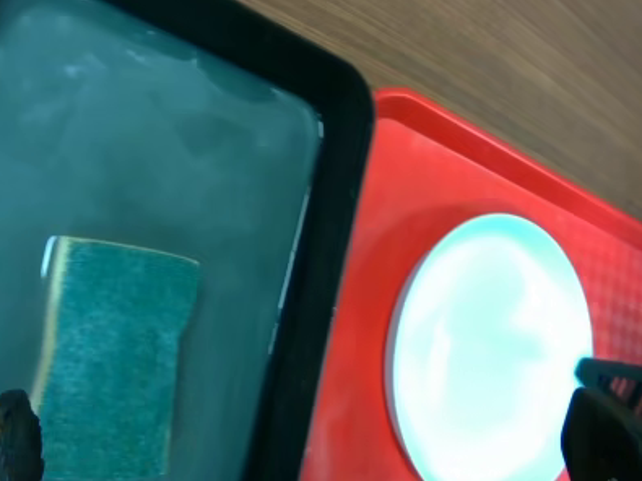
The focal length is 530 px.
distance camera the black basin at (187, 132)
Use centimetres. ~25.4 cm.
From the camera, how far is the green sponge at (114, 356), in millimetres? ~204 mm.
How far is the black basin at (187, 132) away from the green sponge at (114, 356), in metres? ~0.110 m.
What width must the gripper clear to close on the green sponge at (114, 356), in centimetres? ~5.1 cm.
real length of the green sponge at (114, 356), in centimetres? ~8.9 cm.
